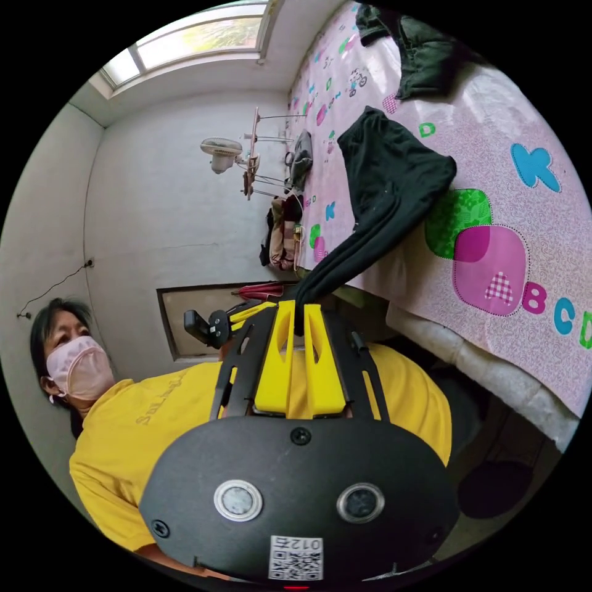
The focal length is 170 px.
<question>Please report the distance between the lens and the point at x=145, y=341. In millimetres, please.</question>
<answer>1306</answer>
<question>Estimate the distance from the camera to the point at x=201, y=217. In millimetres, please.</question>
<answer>1184</answer>
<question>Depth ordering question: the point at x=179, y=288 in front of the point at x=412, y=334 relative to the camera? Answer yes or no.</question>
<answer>no</answer>
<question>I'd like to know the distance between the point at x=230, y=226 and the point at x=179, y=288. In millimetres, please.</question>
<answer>704</answer>
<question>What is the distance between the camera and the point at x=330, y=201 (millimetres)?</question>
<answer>544</answer>
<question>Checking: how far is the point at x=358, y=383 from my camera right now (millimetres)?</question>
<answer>65</answer>
